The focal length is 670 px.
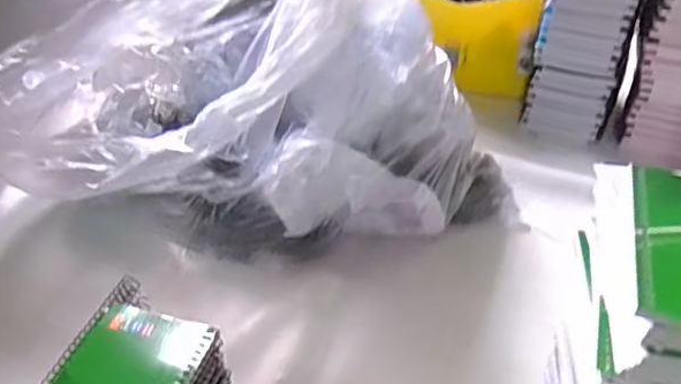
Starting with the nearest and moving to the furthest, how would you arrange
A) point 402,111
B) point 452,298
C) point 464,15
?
point 452,298
point 402,111
point 464,15

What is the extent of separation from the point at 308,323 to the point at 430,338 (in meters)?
0.102

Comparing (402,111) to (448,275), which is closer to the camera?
(448,275)

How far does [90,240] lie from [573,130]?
0.558 meters

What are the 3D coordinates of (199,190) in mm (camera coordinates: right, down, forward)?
(-131, 1, 611)

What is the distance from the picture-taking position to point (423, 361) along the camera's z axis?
0.528m

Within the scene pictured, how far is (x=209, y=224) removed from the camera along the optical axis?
0.604 meters

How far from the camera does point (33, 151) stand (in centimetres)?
58.7

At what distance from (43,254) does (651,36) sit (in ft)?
2.153

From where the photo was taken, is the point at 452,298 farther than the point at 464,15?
No

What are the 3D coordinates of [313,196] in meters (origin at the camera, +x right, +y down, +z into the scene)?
(-0.025, 0.006, 0.603)

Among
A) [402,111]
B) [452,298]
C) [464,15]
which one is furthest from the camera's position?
[464,15]

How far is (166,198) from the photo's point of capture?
0.633 m

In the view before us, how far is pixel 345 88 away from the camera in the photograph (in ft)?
2.041

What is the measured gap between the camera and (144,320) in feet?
1.454

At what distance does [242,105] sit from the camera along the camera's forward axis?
0.508 metres

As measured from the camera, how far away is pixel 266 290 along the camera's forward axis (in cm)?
58.6

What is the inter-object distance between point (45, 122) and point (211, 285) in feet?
0.692

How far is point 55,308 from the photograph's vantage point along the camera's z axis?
22.97 inches

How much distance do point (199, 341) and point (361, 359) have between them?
152 mm

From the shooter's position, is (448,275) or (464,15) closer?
(448,275)

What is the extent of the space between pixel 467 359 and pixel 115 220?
37.6 cm

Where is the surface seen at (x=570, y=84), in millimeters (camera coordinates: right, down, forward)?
(265, -121, 790)
